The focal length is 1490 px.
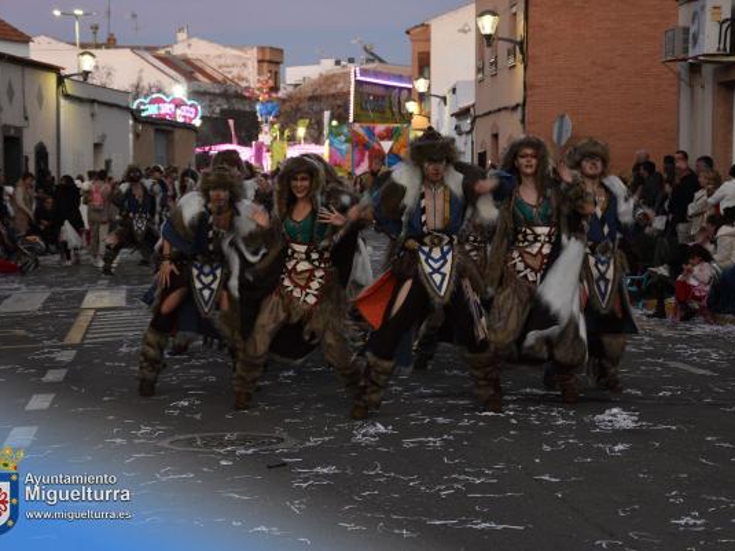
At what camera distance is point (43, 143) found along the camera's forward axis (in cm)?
3672

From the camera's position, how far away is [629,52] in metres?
34.7

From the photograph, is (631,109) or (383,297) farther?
(631,109)

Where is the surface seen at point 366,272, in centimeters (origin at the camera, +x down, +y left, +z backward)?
(-2, 1, -989)

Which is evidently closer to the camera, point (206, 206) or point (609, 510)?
point (609, 510)

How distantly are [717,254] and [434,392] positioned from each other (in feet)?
23.7

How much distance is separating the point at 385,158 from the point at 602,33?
15775mm

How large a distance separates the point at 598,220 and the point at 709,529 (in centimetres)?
423

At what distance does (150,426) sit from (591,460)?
2664 mm

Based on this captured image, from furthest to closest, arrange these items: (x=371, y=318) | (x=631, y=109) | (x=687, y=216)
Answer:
(x=631, y=109) > (x=687, y=216) > (x=371, y=318)

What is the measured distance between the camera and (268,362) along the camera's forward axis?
37.8 feet

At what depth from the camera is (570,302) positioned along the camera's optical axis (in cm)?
947

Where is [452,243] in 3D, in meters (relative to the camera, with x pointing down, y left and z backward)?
(-0.19, -0.52, -9.13)

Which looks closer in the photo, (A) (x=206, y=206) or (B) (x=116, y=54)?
(A) (x=206, y=206)

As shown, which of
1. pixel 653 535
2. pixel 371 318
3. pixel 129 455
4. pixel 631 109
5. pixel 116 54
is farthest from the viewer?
pixel 116 54

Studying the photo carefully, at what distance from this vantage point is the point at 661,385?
1040cm

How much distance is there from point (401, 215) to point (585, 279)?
1.58m

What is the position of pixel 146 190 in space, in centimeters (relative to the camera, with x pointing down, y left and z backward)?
(-130, 338, -2266)

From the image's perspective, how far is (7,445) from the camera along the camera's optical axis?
802 centimetres

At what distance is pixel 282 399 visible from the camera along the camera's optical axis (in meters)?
9.77

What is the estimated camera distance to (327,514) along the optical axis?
6.37 meters

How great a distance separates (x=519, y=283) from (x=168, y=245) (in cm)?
242

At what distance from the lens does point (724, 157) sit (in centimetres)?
2308
